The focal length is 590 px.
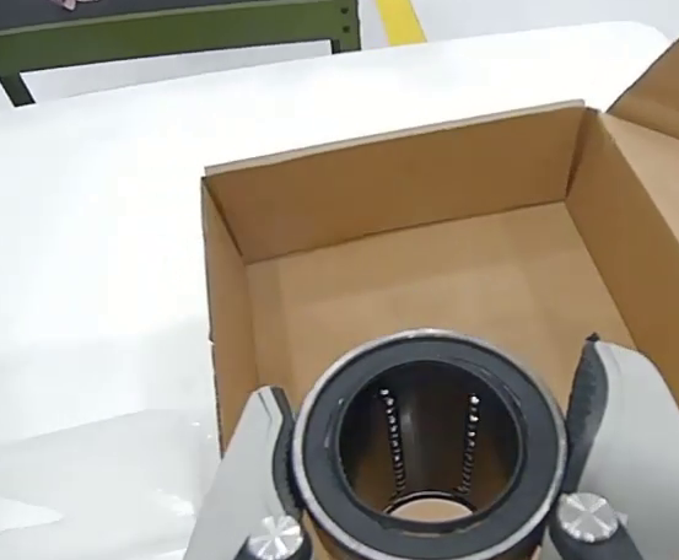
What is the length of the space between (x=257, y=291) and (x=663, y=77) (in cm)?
24.9

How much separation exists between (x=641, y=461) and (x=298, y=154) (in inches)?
10.07

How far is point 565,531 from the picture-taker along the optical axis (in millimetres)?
78

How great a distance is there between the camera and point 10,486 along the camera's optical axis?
212 mm

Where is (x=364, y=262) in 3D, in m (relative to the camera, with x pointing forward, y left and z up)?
(0.350, -0.013, 0.010)

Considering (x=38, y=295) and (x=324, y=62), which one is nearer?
(x=38, y=295)

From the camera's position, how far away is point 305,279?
34.8cm

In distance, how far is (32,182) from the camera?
0.448m

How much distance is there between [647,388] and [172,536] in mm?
231

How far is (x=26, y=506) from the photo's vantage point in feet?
0.731

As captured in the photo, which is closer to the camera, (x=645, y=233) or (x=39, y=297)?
(x=645, y=233)

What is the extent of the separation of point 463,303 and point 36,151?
1.078 ft

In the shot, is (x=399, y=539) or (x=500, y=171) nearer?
(x=399, y=539)

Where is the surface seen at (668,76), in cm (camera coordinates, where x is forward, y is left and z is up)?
(30.0, -17.1, 11.0)

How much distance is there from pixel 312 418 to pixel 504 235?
0.262 m

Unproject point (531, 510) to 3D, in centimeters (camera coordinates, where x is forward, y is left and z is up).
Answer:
(9.0, -3.1, -3.8)

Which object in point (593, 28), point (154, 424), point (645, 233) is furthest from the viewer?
point (593, 28)

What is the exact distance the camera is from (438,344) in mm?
117

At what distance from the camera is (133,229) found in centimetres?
40.4

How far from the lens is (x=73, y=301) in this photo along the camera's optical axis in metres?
0.374

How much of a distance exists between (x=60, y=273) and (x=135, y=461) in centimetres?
21.3

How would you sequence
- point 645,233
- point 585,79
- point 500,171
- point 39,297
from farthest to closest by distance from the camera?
1. point 585,79
2. point 39,297
3. point 500,171
4. point 645,233

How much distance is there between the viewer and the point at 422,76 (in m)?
0.460
